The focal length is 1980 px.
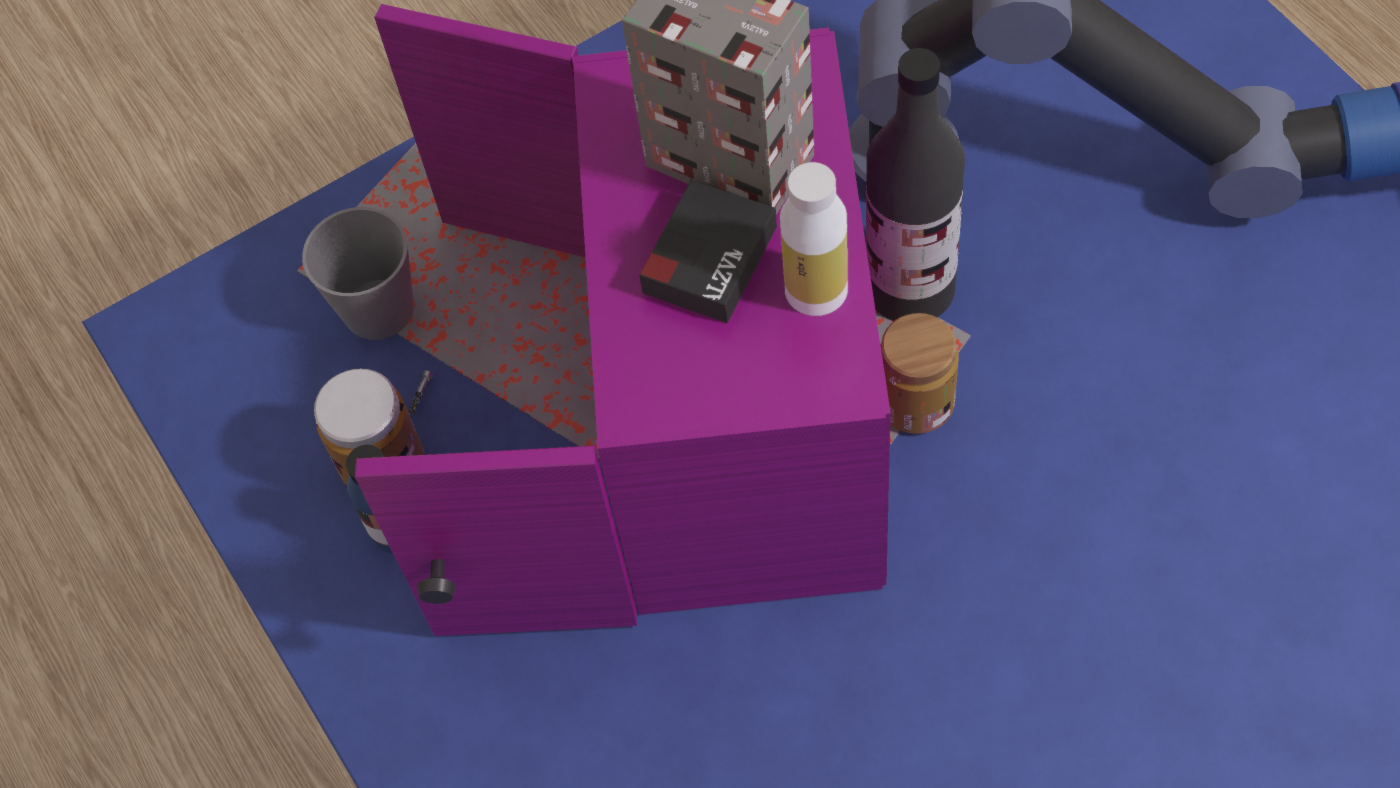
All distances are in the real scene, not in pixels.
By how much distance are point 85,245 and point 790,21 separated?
1.878 meters

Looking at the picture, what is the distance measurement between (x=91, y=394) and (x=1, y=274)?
264mm

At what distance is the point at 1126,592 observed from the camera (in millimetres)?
1543

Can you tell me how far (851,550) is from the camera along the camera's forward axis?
1.488 meters

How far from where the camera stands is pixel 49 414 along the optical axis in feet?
9.026

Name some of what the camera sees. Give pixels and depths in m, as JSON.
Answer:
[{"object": "bottle", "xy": [814, 241], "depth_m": 1.273}, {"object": "bolt", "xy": [420, 390], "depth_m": 1.668}]

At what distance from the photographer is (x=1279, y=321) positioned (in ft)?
5.413

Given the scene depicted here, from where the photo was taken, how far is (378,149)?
293.2cm

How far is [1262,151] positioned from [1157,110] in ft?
0.321

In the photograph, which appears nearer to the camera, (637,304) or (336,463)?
(637,304)

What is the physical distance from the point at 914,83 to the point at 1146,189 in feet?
1.256

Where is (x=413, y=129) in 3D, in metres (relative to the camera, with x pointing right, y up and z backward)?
(-0.237, 0.218, -1.633)

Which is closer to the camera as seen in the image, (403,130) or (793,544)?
(793,544)

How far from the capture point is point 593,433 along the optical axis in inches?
64.70

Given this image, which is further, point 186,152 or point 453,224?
point 186,152

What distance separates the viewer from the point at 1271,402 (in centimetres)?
161.4

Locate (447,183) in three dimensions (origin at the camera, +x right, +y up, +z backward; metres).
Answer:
(-0.216, 0.180, -1.692)

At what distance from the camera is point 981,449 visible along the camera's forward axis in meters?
1.612
